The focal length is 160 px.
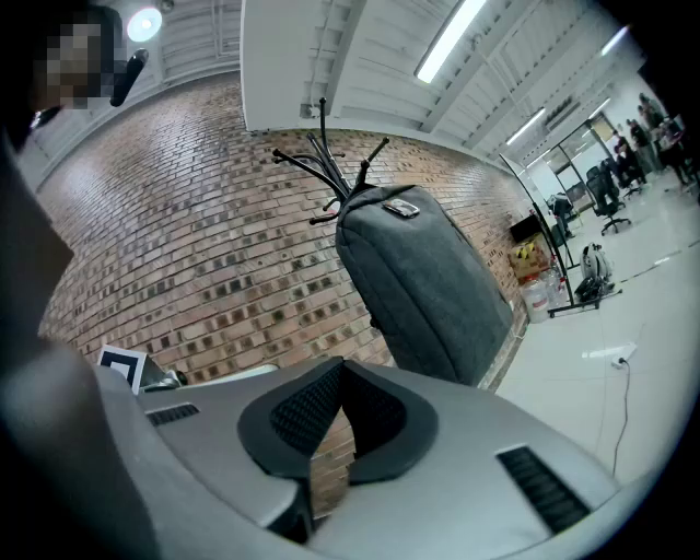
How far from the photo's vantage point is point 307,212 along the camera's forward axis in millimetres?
799

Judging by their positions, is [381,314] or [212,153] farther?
[212,153]

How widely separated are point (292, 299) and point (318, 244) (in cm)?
28.3

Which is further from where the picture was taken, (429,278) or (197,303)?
(197,303)

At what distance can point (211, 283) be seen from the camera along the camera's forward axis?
579 millimetres

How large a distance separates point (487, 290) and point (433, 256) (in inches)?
4.60

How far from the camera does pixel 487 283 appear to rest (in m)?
0.233

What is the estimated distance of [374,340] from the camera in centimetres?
71.6

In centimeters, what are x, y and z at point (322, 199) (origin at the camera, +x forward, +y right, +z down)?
(84.5, -13.2, -42.4)

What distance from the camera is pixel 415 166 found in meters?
1.229

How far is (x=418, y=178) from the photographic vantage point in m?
1.182

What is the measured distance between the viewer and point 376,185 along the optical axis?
3.289 ft

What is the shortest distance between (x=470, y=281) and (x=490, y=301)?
2.08 inches

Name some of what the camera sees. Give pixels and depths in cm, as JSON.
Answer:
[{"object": "bag", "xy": [421, 279], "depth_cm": 22.0}]

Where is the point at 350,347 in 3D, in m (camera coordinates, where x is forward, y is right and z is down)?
(0.678, 0.018, 0.303)

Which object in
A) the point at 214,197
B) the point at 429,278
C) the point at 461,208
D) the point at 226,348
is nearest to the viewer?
the point at 429,278

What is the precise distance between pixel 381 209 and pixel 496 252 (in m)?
1.717

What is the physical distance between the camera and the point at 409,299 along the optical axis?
0.218 m
